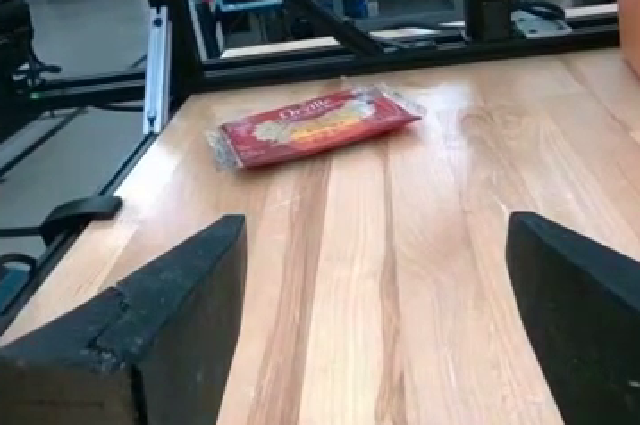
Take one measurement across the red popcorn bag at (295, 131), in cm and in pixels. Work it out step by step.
Physical size ≈ 17.9 cm
Edge pixels: (216, 153), (409, 100)
Apparent size = sqrt((409 - 216)^2 + (153 - 100)^2) = 200 px
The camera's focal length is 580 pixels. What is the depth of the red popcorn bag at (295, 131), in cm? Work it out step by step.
Distance from the camera = focal length * physical size / apparent size = 580 * 17.9 / 200 = 51.9 cm
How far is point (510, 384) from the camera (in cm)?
24.9
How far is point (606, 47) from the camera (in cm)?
61.5
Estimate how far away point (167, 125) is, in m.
0.600
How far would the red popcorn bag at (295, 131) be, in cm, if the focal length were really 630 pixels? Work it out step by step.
Distance from the camera = focal length * physical size / apparent size = 630 * 17.9 / 200 = 56.4 cm
